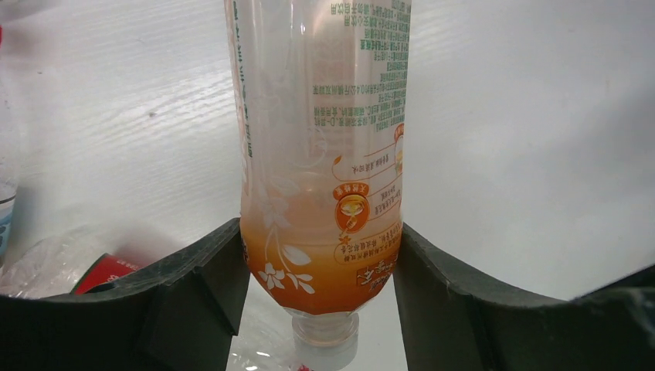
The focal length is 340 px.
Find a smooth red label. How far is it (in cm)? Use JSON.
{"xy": [110, 268], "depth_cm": 22.2}
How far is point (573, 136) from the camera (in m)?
0.310
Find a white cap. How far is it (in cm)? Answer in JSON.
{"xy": [321, 357], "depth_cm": 13.0}
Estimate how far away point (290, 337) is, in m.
0.291
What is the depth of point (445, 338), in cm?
7.6
